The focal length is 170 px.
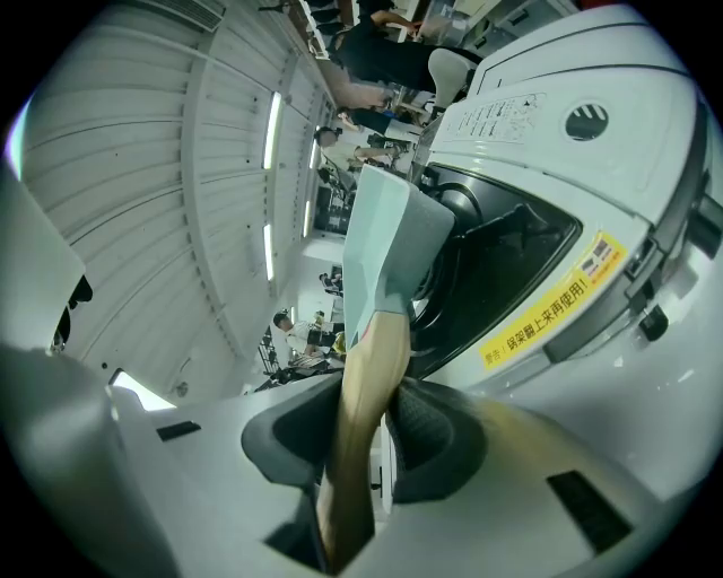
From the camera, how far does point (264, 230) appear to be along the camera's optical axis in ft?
9.082

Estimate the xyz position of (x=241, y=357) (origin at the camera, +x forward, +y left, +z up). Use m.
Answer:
(3.214, 2.773, -1.496)

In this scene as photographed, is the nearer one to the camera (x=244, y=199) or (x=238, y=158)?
(x=238, y=158)

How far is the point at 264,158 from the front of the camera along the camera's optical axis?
6.653 feet

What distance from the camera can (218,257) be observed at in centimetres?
215.7

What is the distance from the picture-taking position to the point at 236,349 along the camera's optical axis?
3004 mm

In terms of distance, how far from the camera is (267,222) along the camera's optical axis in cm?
346.1

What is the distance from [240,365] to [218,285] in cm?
217.0

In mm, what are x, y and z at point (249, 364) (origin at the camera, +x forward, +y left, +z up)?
(3282, 2623, -1668)

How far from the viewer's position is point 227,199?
6.565 feet

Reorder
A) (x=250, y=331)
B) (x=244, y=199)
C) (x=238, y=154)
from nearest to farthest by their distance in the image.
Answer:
(x=238, y=154) < (x=244, y=199) < (x=250, y=331)

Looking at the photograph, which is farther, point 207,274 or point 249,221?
point 249,221

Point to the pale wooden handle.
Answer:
(364, 383)

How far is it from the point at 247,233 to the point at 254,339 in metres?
2.478

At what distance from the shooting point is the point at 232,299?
107.34 inches

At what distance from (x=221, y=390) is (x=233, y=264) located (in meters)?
2.539

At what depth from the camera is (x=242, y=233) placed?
2.649 m

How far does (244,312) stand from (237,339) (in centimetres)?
68.6
